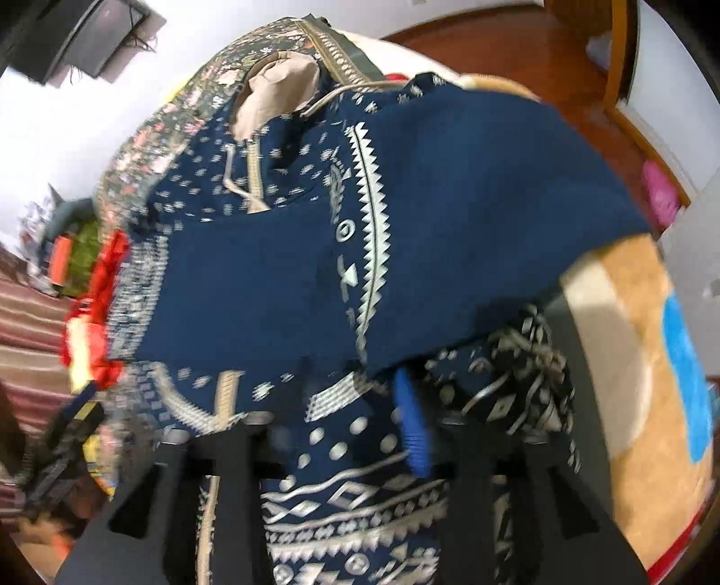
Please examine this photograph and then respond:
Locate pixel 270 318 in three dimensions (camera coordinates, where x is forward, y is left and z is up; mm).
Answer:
(182, 54, -14)

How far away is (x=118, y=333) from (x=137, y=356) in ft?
0.212

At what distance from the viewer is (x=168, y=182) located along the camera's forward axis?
25.3 centimetres

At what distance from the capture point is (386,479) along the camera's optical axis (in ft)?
0.369

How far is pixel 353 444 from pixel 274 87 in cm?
32.6

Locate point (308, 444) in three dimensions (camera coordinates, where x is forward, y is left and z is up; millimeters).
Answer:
(138, 24, -82)

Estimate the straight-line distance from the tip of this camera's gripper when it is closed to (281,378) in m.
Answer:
0.057

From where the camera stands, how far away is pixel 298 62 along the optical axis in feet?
0.891

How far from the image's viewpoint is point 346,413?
0.139 m

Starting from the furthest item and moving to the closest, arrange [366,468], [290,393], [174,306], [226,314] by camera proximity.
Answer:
[174,306] → [226,314] → [290,393] → [366,468]

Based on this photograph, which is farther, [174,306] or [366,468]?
[174,306]

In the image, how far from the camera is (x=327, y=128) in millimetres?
204

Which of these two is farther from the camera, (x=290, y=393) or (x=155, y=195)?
(x=155, y=195)

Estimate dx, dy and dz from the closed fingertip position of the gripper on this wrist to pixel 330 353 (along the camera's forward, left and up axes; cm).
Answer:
(3.0, 1.3, 0.4)

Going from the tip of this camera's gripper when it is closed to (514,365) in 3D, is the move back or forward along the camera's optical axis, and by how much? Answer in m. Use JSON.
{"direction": "back", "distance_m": 0.030}

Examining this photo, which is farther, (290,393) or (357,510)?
(290,393)

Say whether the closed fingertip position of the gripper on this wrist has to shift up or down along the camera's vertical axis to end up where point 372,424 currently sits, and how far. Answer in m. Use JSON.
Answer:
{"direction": "down", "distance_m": 0.028}

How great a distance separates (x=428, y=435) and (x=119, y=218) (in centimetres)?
74.1

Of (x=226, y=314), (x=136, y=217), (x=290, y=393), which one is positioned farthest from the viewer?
(x=136, y=217)

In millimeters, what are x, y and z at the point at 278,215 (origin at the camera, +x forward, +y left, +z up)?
(208, 57, 65)

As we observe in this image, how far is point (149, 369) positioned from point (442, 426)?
276mm

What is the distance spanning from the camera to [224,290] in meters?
0.204

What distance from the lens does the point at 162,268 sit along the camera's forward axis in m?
0.250

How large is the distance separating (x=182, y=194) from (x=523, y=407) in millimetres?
341

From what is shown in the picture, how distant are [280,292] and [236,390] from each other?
7.4 cm

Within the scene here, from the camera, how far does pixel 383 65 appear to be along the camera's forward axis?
28.0 centimetres

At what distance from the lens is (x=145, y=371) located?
0.730ft
